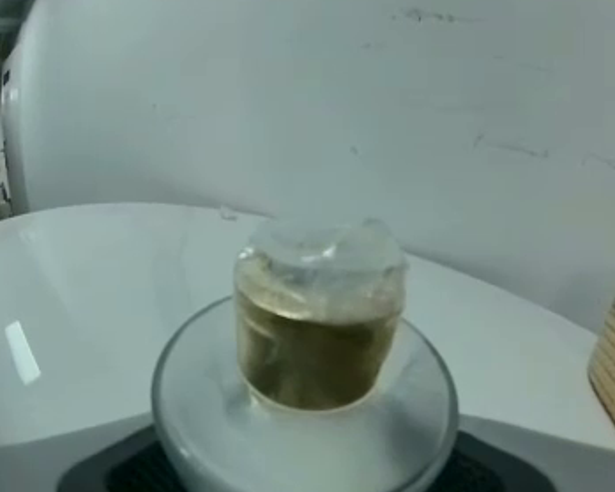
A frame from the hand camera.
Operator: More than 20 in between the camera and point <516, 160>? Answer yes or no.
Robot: No.
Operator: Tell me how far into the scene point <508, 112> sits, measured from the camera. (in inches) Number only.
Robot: 11
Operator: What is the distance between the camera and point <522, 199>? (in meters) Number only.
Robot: 0.28
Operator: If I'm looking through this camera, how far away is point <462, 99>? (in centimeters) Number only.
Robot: 29
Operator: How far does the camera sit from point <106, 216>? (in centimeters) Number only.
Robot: 44
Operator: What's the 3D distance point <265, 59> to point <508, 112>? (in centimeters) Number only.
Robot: 36
